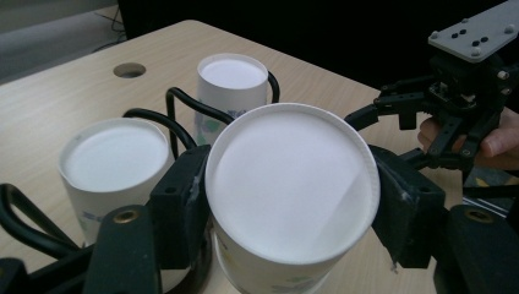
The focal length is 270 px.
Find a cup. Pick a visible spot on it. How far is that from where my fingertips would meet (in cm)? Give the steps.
Where the fingertips would meet: at (282, 164), depth ≈ 11.4 cm
Cup: at (293, 184), depth ≈ 7.8 cm
Ahead = object depth − fingertip depth = 7.8 − 11.4 = -3.6 cm
Right of the fingertips ≈ 0.0 cm
Down from the fingertips ≈ 0.3 cm
Distance = √(ahead² + right² + down²) = √((-3.6)² + 0.0² + 0.3²) = 3.6 cm
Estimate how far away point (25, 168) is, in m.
0.278
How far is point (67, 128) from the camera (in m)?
0.325
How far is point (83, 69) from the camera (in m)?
0.418
